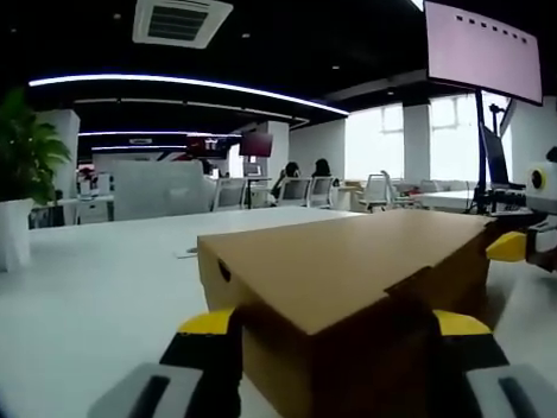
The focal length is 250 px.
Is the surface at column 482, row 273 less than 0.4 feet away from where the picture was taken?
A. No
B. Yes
A.
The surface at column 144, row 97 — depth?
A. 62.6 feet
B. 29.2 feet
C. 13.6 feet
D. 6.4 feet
C.
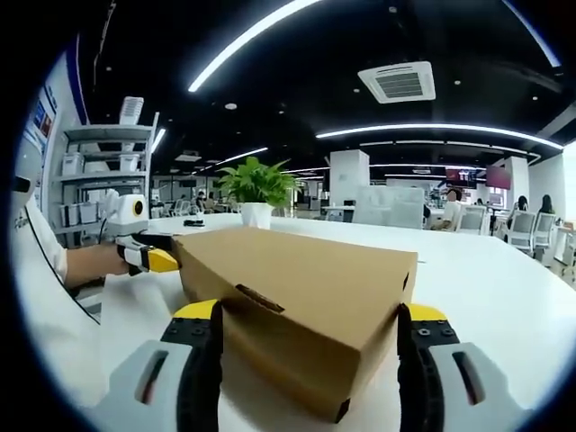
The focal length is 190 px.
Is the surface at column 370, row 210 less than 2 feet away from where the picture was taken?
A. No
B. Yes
A.
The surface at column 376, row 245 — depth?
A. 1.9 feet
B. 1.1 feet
A.
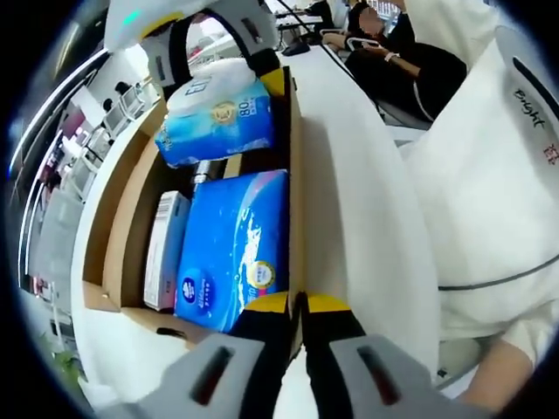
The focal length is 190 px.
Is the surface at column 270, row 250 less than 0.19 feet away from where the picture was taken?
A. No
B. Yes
A.
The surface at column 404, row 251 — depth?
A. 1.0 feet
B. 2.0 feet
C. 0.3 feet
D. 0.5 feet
D.
